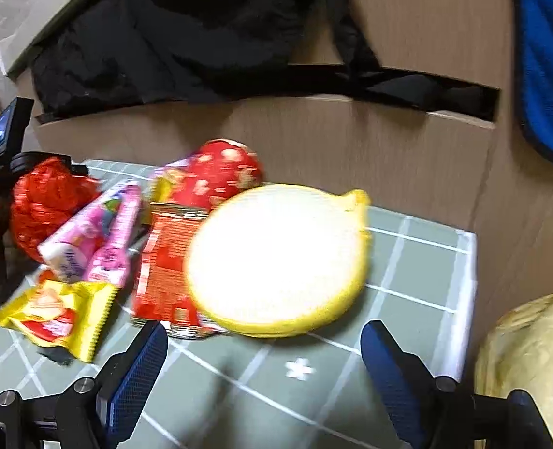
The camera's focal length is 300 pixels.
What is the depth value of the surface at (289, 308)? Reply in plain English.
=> I'd estimate 138mm.
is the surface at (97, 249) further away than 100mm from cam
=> yes
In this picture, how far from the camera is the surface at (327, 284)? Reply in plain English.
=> The depth is 145mm.
